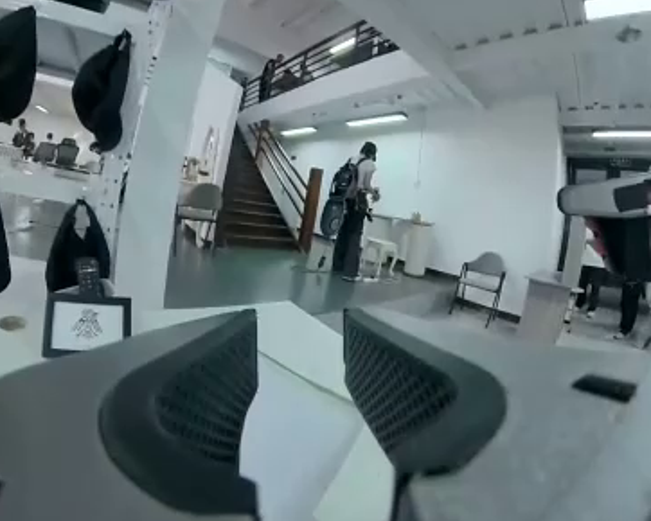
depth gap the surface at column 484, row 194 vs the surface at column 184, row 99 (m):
2.33
